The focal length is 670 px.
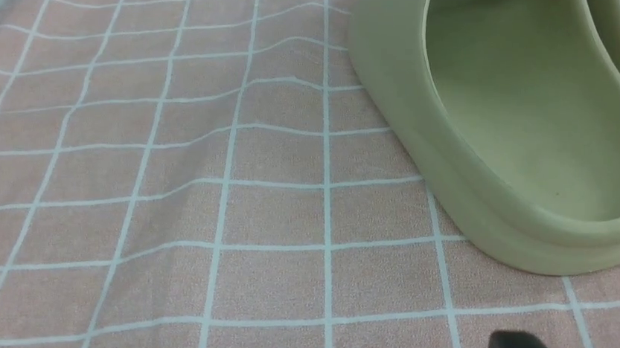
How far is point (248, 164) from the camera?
32.7 cm

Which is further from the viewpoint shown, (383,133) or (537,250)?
(383,133)

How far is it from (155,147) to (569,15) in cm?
21.5

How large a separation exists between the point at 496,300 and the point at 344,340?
0.062m

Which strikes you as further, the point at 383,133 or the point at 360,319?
the point at 383,133

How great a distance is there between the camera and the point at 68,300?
0.916 ft

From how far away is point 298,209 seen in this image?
0.306m

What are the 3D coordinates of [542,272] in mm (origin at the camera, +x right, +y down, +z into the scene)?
(93, 39, 264)

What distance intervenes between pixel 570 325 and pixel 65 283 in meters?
0.206

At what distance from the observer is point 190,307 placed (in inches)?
10.54

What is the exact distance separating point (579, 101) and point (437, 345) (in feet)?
0.457

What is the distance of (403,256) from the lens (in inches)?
11.05

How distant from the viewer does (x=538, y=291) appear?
262mm

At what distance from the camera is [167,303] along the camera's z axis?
0.886 feet

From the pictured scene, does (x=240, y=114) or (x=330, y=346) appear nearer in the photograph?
(x=330, y=346)

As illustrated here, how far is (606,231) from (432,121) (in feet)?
0.292

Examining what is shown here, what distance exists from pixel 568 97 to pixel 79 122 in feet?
0.827

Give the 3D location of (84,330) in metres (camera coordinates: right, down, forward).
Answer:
(-0.089, 0.062, 0.266)

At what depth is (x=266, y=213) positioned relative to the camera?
30.5 centimetres

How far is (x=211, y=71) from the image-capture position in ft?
1.299

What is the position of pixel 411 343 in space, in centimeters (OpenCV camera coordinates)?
(3.8, 6.4, 24.9)
